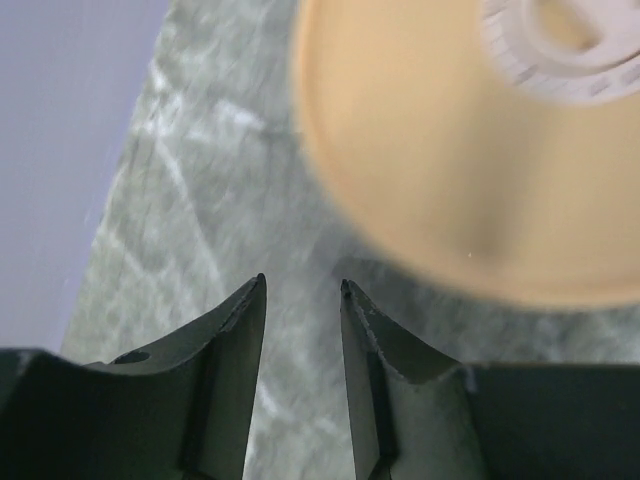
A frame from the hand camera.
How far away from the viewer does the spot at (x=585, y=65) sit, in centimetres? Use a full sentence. The spot at (x=585, y=65) is at a depth of 7.9 cm.
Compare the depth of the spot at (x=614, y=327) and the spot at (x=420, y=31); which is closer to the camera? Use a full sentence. Checking the spot at (x=614, y=327) against the spot at (x=420, y=31), the one with less depth is the spot at (x=420, y=31).
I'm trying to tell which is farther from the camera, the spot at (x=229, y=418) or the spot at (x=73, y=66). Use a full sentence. As for the spot at (x=229, y=418) and the spot at (x=73, y=66), the farther away is the spot at (x=73, y=66).
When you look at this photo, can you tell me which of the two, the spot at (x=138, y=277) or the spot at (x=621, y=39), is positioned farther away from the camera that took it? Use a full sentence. Of the pair the spot at (x=138, y=277) and the spot at (x=621, y=39), the one farther out is the spot at (x=138, y=277).
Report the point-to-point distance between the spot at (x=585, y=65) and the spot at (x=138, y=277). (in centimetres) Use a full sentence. The direct distance between the spot at (x=585, y=65) and the spot at (x=138, y=277) works out to 23.1 cm.
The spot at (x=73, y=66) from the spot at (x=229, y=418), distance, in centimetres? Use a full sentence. The spot at (x=229, y=418) lies at a distance from the spot at (x=73, y=66) of about 19.7 cm.
